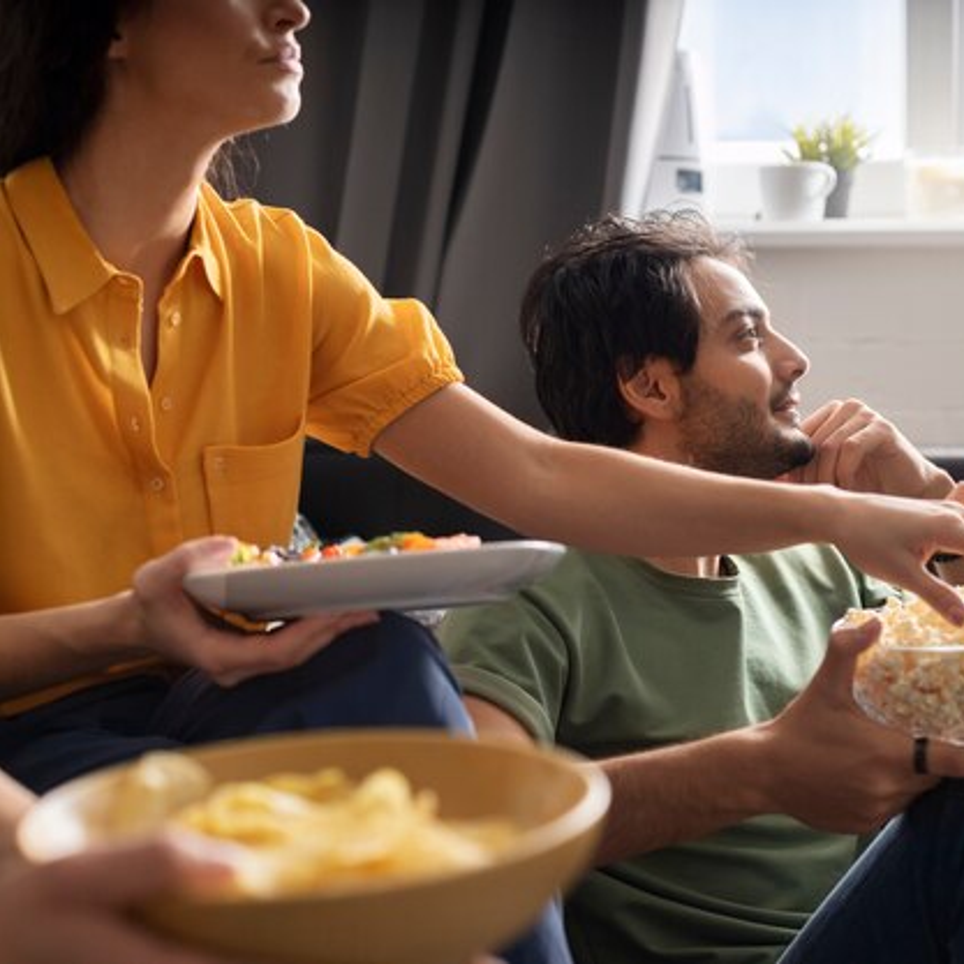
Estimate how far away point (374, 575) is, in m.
1.35
